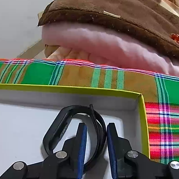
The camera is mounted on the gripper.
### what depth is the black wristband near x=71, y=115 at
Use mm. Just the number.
141

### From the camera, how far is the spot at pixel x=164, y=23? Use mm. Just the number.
313

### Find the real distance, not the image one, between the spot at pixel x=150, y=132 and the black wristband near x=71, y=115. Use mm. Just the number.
85

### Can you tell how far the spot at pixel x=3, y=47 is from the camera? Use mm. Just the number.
795

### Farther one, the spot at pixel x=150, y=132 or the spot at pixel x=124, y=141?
spot at pixel x=150, y=132

